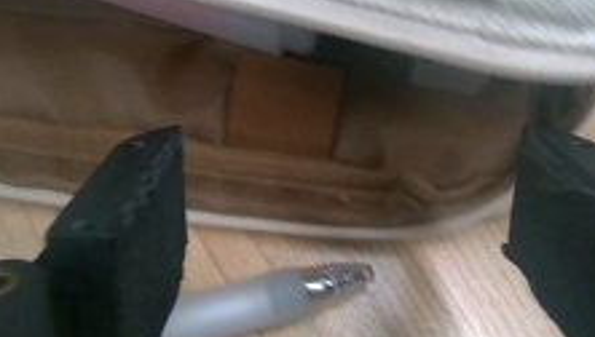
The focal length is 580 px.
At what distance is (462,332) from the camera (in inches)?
5.27

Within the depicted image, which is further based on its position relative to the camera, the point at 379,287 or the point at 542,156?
the point at 379,287

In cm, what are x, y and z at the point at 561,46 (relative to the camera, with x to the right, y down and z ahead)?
(4.0, -1.8, 8.7)

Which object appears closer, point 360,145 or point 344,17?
point 344,17

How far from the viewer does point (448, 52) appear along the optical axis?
8.7cm

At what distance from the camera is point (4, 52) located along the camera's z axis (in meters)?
0.150

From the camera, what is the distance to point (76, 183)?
13.9 centimetres

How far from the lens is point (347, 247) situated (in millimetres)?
140

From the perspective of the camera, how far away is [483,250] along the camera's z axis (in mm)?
141

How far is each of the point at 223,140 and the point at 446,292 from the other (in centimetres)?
6.3

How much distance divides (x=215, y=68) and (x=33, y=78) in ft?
0.154

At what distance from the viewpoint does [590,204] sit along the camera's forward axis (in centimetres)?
7.8

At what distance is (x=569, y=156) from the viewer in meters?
0.086

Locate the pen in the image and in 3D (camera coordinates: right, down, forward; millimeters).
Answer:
(269,300), at (-6, 28, 126)

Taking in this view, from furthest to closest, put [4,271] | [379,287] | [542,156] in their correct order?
[379,287]
[542,156]
[4,271]

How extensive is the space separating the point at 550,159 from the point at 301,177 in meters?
0.063

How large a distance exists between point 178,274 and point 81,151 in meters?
0.063

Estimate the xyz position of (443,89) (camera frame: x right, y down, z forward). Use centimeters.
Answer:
(3.8, -2.1, 15.0)
